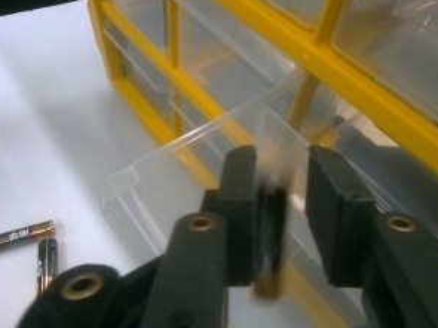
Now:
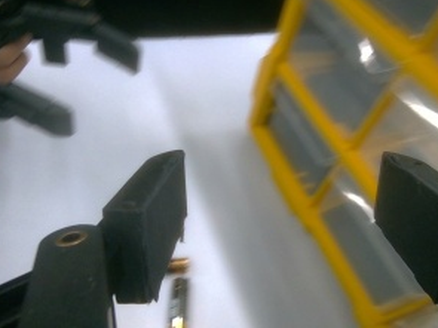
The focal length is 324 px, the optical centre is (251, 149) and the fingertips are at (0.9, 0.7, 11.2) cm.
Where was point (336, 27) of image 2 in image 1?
out of view
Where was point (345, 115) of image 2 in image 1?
[160, 36]
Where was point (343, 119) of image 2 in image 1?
[160, 40]
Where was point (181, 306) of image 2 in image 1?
[48, 264]
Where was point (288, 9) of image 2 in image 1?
out of view
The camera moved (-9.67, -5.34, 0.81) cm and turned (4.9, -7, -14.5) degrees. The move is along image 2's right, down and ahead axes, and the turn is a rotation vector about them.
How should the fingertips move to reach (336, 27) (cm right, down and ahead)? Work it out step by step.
Match in image 1: out of view, so can't triangulate
Depth ≈ 24.4 cm
Right of the camera = (x - centre x) · depth / focal length = (336 - 251) · 24.4 / 324 = 6.4 cm
Down from the camera = (y - centre y) · depth / focal length = (27 - 149) · 24.4 / 324 = -9.2 cm
Offset = (right, down, depth) - fingertips = (6.4, -9.2, 24.4) - (0.9, 0.7, 11.2) = (5.5, -9.9, 13.2) cm
Between the fingers? no
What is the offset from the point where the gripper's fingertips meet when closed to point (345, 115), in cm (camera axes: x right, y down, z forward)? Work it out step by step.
Match in image 1: (160, 36)
Lens distortion: small
Corrected for the turn = (160, 36) rotated by (-4.9, 7, 14.5) degrees = (229, 55)
Parallax in x = 229 - 345 = -116 px
Pixels from centre = 229 - 251 = -22 px
Depth = (focal length · move right - pixels from centre · move ahead) / parallax = (324 · (-9.67) - (-22) · 0.81) / (-116) = (-3133.08 - (-17.82)) / (-116) = -3115.26 / (-116) = 26.9 cm
Right of the camera = (x - centre x) · depth / focal length = (345 - 251) · 26.9 / 324 = 7.8 cm
Down from the camera = (y - centre y) · depth / focal length = (115 - 149) · 26.9 / 324 = -2.8 cm
Offset = (right, down, depth) - fingertips = (7.8, -2.8, 26.9) - (0.9, 0.7, 11.2) = (6.9, -3.5, 15.7) cm
Between the fingers? no
